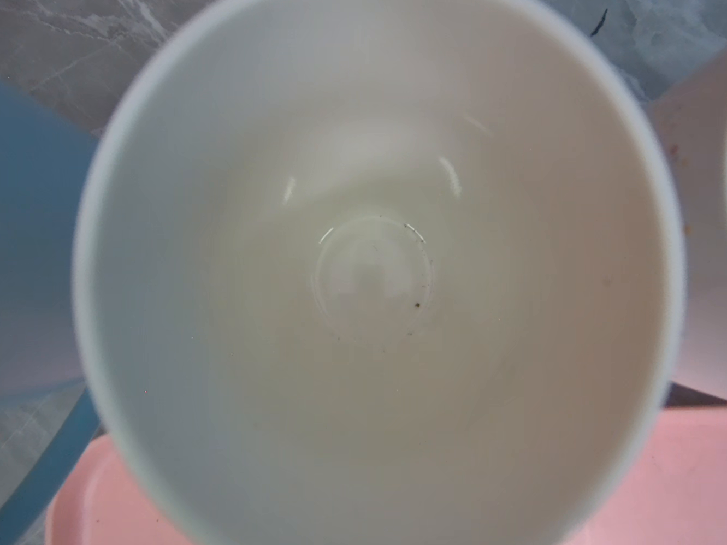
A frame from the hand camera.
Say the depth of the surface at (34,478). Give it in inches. Roughly 4.5 inches
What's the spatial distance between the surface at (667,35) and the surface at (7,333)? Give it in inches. Roughly 10.2 inches
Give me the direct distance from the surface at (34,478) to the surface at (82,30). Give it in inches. Roughly 7.6 inches
